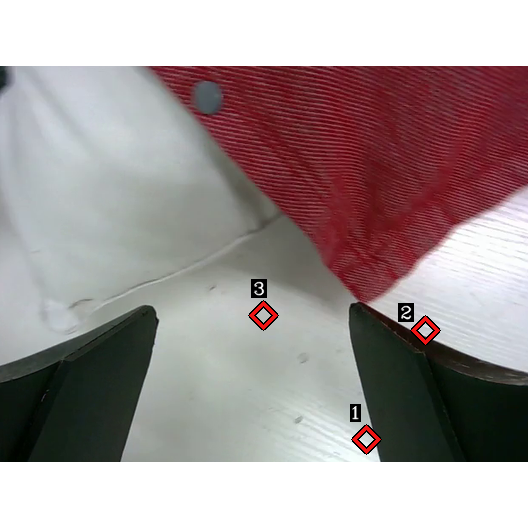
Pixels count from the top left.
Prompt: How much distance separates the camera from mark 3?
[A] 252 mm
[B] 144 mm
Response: [A]

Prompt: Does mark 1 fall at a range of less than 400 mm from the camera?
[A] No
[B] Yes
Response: [B]

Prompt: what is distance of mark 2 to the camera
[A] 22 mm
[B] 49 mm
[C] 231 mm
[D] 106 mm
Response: [C]

